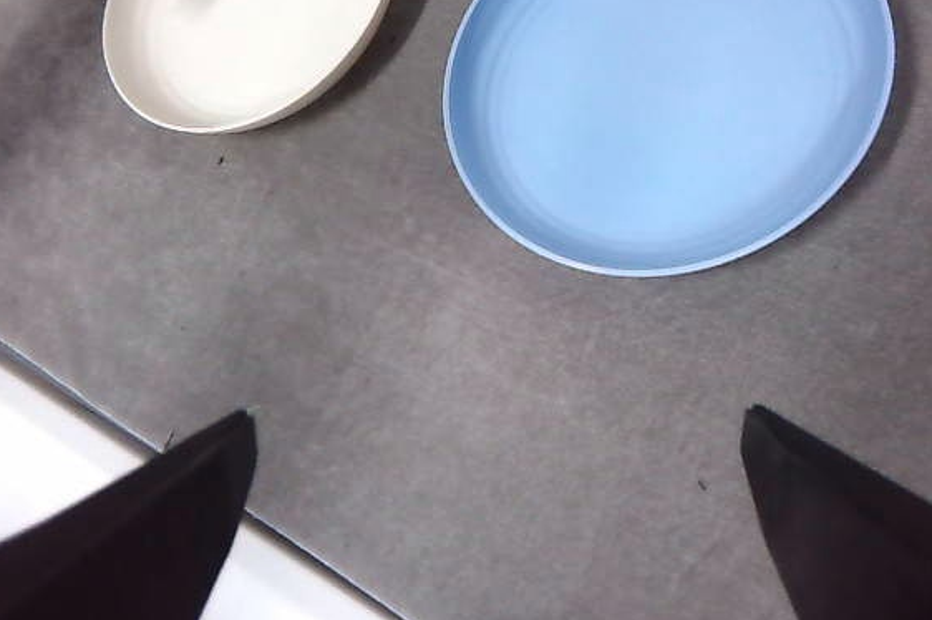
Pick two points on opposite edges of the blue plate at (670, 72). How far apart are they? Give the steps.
Physical size ≈ 20.1 cm
Edge pixels: (445, 77), (893, 77)
Size in the image = 893 - 445 = 448 px
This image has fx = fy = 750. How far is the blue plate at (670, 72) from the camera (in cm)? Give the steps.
Distance = focal length × physical size / size in the image = 750 × 20.1 / 448 = 33.6 cm
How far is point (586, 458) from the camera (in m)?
0.321
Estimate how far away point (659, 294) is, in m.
0.334
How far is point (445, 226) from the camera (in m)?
0.377
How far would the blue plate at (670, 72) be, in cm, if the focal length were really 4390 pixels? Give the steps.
Distance = focal length × physical size / size in the image = 4390 × 20.1 / 448 = 197.0 cm
